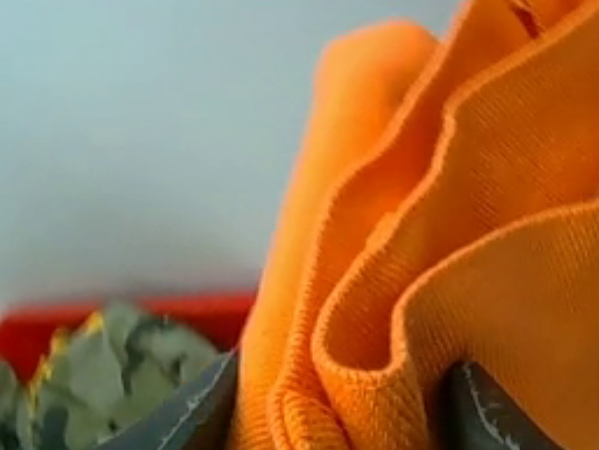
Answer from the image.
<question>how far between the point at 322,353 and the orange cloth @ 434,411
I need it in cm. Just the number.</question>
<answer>2</answer>
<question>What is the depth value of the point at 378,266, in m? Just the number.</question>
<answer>0.12</answer>
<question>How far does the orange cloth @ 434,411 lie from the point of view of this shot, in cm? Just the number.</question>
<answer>12</answer>
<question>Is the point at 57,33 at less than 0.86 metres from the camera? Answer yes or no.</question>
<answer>yes</answer>
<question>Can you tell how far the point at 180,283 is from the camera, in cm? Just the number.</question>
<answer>72</answer>
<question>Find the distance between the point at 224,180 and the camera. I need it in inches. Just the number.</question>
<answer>21</answer>
